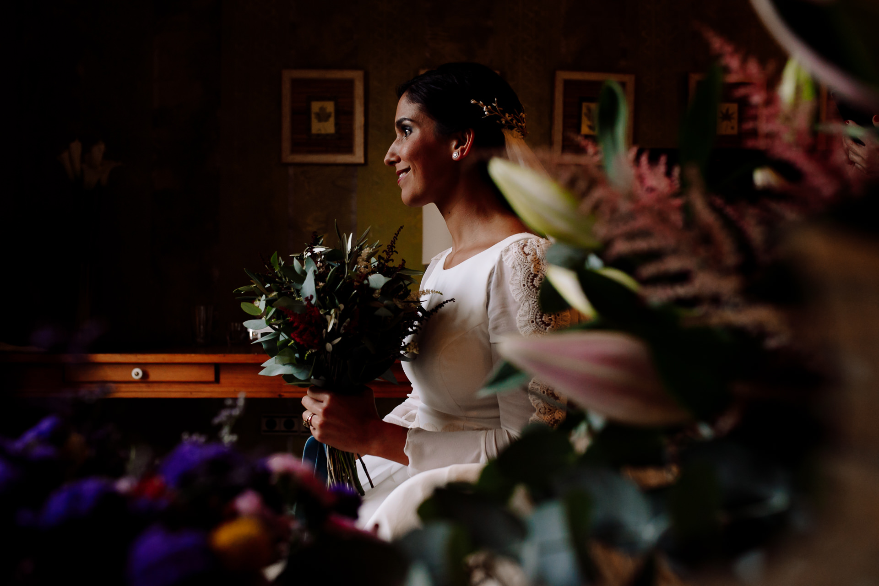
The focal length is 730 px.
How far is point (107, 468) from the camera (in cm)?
52.8
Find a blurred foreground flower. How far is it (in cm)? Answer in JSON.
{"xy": [599, 373], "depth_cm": 43.7}
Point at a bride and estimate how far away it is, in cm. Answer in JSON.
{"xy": [461, 327], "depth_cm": 122.5}
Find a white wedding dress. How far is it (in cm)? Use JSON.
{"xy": [458, 380], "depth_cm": 120.7}
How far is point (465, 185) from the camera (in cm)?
139.4
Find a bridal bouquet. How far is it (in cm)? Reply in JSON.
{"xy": [336, 322], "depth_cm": 109.1}
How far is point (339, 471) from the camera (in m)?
1.233
